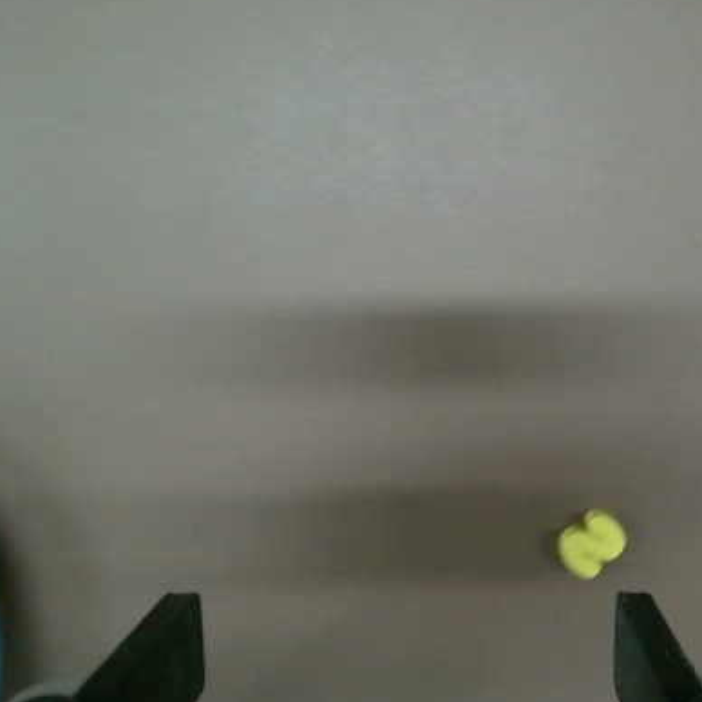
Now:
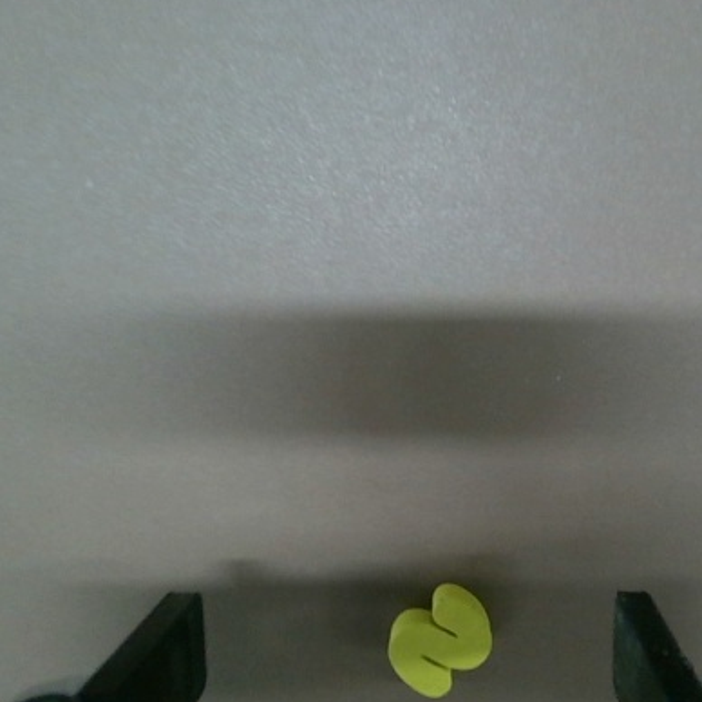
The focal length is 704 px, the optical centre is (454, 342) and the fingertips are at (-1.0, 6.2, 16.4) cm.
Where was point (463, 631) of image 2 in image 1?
[605, 538]
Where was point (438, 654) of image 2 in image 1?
[591, 552]
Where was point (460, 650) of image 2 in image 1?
[603, 549]
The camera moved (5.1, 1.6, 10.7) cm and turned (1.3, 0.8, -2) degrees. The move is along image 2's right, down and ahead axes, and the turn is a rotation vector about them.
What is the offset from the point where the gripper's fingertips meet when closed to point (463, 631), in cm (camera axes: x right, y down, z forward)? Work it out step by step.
In image 1: (605, 538)
Lens distortion: small
Without the rotation = (605, 538) rotated by (-1.3, -0.8, 2) degrees = (588, 560)
Parallax in x = 588 - 463 = 125 px
Pixels from centre = 588 - 454 = 134 px
Depth = (focal length * move right - pixels from centre * move ahead) / parallax = (704 * 5.1 - 134 * 10.7) / 125 = (3590.4 - 1433.8) / 125 = 2156.6 / 125 = 17.3 cm
Right of the camera = (x - centre x) * depth / focal length = (463 - 454) * 17.3 / 704 = 0.2 cm
Down from the camera = (y - centre y) * depth / focal length = (631 - 342) * 17.3 / 704 = 7.1 cm
From the fingertips = (right, down, depth) - fingertips = (0.2, 7.1, 17.3) - (-1.0, 6.2, 16.4) = (1.2, 0.9, 0.9) cm
Is that point where the fingertips would close? maybe
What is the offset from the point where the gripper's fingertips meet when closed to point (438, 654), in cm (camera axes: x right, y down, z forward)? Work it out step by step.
In image 1: (591, 552)
Lens distortion: small
Without the rotation = (591, 552) rotated by (-1.3, -0.8, 2) degrees = (574, 573)
Parallax in x = 574 - 438 = 136 px
Pixels from centre = 574 - 454 = 120 px
Depth = (focal length * move right - pixels from centre * move ahead) / parallax = (704 * 5.1 - 120 * 10.7) / 136 = (3590.4 - 1284) / 136 = 2306.4 / 136 = 17.0 cm
Right of the camera = (x - centre x) * depth / focal length = (438 - 454) * 17.0 / 704 = -0.4 cm
Down from the camera = (y - centre y) * depth / focal length = (654 - 342) * 17.0 / 704 = 7.5 cm
From the fingertips = (right, down, depth) - fingertips = (-0.4, 7.5, 17.0) - (-1.0, 6.2, 16.4) = (0.6, 1.3, 0.6) cm
Is that point where the fingertips would close? maybe
